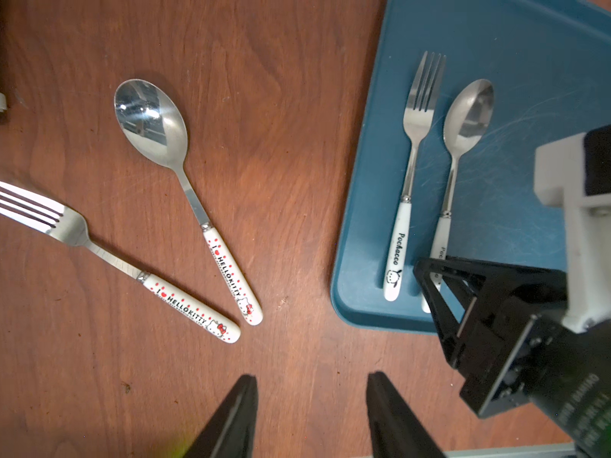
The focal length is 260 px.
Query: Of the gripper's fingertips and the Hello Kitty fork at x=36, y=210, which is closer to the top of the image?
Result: the Hello Kitty fork at x=36, y=210
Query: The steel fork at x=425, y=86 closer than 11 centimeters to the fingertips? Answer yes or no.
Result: no
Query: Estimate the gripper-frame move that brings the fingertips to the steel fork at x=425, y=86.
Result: 8.3 centimeters to the right / 9.2 centimeters up / 15.5 centimeters forward
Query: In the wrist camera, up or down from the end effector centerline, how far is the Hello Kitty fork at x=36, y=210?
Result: 2.4 centimeters up
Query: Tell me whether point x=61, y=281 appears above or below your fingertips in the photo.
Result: above
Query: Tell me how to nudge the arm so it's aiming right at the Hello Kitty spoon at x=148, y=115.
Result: 9.9 centimeters to the left / 7.7 centimeters up
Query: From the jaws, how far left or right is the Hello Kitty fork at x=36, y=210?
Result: 18.3 centimeters to the left
